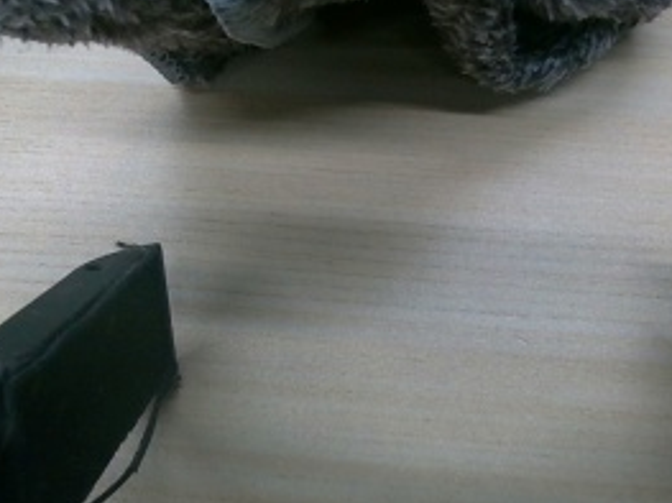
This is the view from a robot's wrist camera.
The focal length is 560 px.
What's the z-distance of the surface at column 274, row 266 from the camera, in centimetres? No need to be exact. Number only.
11
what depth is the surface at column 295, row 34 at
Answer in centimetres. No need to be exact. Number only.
13
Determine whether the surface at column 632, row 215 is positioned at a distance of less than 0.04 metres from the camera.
no
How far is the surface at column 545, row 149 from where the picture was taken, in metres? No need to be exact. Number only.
0.12
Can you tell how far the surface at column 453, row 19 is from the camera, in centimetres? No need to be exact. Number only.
10
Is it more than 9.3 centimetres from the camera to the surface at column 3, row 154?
yes
